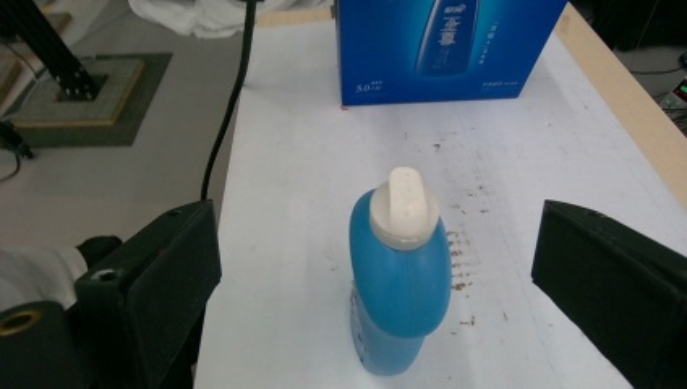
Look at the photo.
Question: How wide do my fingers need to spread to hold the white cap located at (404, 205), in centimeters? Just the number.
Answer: 3.2

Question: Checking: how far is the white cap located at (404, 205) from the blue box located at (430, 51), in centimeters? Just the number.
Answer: 32.0

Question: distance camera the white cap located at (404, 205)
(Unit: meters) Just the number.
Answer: 0.156

